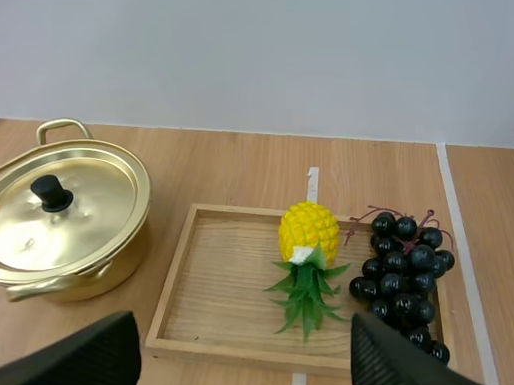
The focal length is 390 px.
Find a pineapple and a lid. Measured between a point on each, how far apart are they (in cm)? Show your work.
Pineapple: at (309, 236), depth ≈ 34.4 cm
Lid: at (56, 211), depth ≈ 34.6 cm
Difference in the image plane ≈ 22.8 cm
Depth difference = 34.6 - 34.4 = 0.2 cm
Straight-line distance = √(difference in the image plane² + depth difference²) = √(22.8² + 0.2²) = 22.8 cm
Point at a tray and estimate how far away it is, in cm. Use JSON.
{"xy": [226, 281], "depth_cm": 38.2}
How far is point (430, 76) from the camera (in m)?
0.437
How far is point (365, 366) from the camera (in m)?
0.100
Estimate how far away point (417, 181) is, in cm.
47.2
